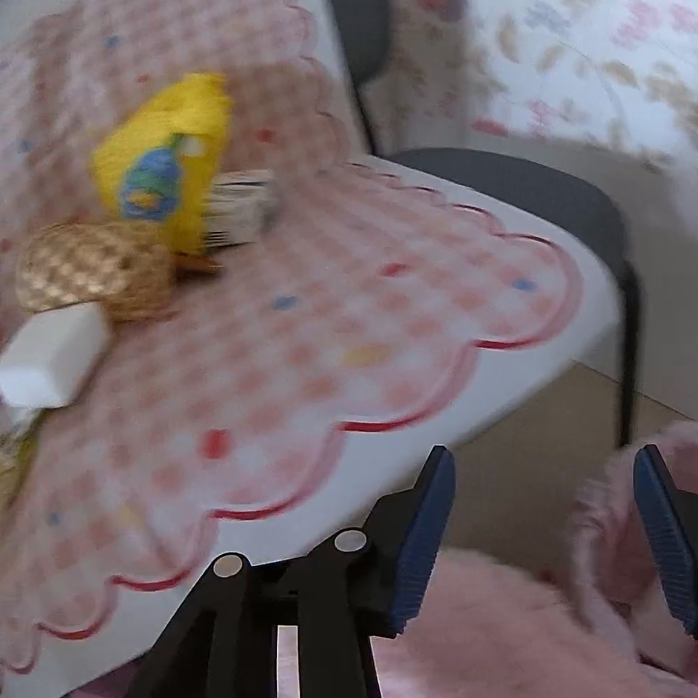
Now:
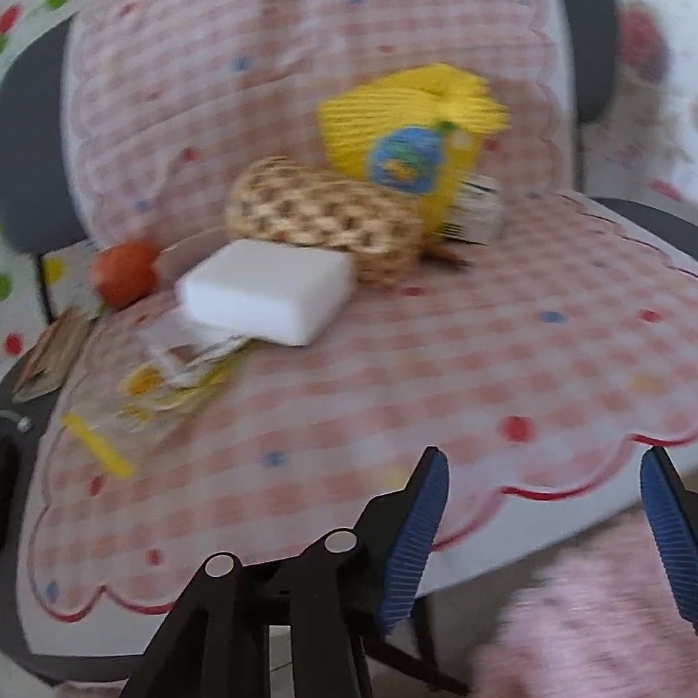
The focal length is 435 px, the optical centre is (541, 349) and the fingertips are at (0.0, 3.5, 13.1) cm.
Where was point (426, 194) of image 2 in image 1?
[174, 213]
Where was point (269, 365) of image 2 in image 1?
[56, 428]
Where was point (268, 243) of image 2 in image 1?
[48, 313]
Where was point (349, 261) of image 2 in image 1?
[99, 308]
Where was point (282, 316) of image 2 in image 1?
[42, 383]
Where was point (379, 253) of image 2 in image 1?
[118, 292]
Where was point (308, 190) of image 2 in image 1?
[65, 251]
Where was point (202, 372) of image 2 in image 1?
[15, 452]
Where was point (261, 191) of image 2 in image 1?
[36, 265]
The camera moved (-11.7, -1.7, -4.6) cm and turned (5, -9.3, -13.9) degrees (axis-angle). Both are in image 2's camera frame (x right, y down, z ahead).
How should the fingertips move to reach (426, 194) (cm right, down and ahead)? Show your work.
Same point in image 1: (174, 213)
Lens distortion: too large to triangulate
Depth by eye ≈ 32.7 cm
Right of the camera ≈ -9.3 cm
Down from the camera ≈ -12.5 cm
From the fingertips = (right, down, depth) − fingertips = (-9.3, -12.5, 32.7) − (0.0, 3.5, 13.1) = (-9.3, -16.0, 19.6) cm
Between the fingers? no
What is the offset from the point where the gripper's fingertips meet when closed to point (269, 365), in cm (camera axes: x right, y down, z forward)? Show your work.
Same point in image 1: (56, 428)
Lens distortion: too large to triangulate
Depth by eye ≈ 22.0 cm
Right of the camera ≈ -16.1 cm
Down from the camera ≈ 0.9 cm
From the fingertips = (right, down, depth) − fingertips = (-16.1, 0.9, 22.0) − (0.0, 3.5, 13.1) = (-16.1, -2.6, 8.9) cm
Between the fingers? no
